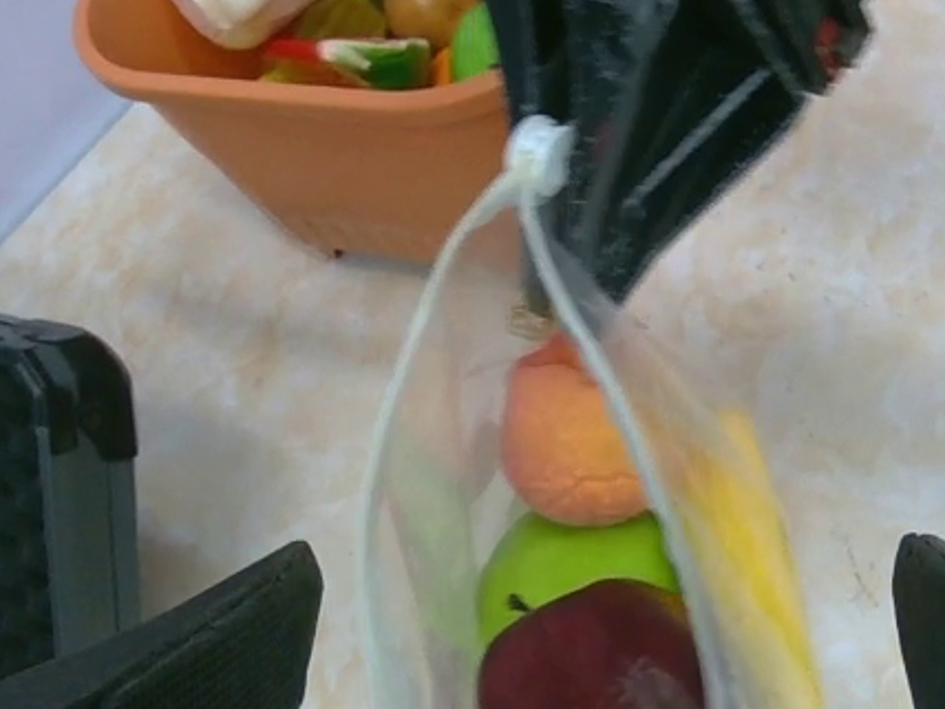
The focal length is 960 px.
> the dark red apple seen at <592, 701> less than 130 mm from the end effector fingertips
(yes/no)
Yes
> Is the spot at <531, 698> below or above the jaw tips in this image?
Below
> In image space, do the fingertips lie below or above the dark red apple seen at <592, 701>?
Above
